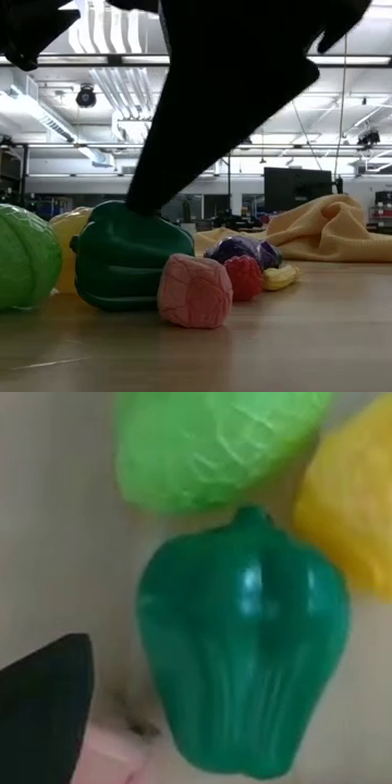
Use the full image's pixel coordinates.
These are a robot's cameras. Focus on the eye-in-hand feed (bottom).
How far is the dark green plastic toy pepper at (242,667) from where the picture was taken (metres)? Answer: 0.114
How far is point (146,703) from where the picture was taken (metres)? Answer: 0.153
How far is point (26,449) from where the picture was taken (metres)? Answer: 0.160
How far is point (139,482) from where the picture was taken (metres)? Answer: 0.128
